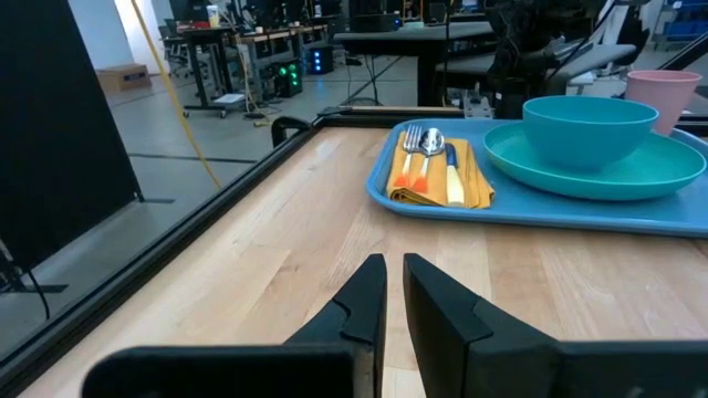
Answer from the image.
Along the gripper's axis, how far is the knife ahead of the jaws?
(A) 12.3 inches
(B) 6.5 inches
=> (A)
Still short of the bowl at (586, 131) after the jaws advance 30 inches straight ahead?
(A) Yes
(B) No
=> (B)
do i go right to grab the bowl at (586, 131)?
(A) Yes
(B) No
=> (A)
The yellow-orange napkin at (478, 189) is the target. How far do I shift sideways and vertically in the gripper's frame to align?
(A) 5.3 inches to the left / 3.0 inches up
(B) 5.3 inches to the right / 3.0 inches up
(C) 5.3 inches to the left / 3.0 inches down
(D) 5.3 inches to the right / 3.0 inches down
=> (D)
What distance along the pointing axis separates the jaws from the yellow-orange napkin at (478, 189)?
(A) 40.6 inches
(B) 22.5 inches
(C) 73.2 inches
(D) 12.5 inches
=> (D)
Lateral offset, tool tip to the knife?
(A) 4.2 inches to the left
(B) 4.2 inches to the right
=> (B)
